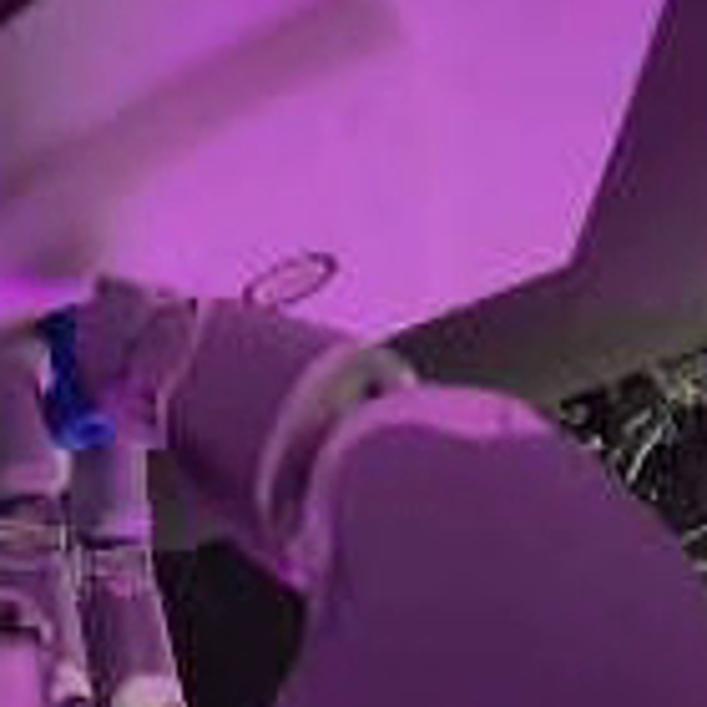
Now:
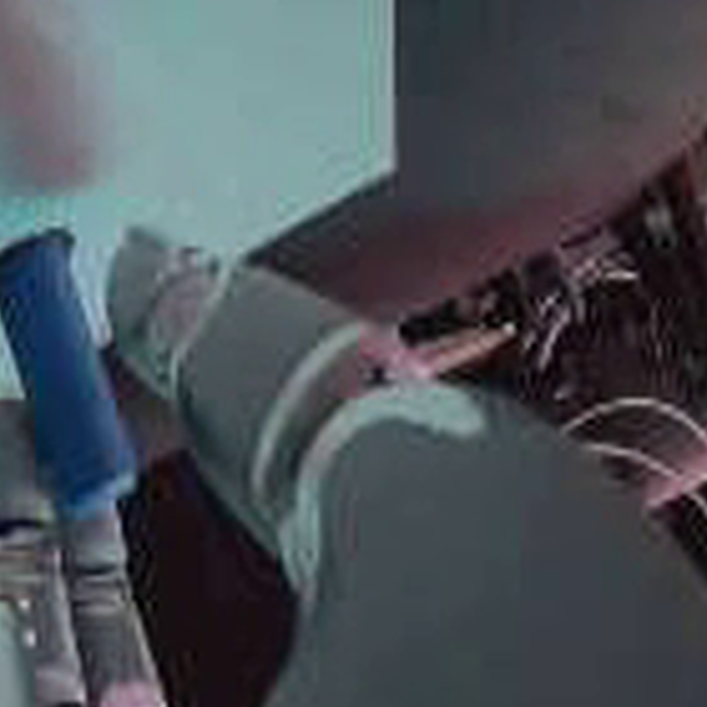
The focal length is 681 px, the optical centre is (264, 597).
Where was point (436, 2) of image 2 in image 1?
[635, 124]
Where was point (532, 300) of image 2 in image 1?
[622, 417]
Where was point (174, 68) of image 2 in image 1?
[440, 143]
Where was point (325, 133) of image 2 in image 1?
[503, 233]
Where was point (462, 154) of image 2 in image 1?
[612, 262]
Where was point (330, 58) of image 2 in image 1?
[547, 159]
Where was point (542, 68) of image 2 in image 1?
[697, 192]
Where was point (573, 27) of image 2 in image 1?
out of view
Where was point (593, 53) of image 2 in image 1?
out of view
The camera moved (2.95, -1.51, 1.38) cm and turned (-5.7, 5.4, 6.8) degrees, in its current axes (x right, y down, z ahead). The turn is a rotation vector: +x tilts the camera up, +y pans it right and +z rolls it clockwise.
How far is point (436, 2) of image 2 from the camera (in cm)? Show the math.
In image 1: (635, 124)
Lens distortion: too large to triangulate
Depth by eye ≈ 12.1 cm
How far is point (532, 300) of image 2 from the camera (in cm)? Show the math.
In image 1: (622, 417)
Lens distortion: too large to triangulate
Depth by eye ≈ 137.3 cm
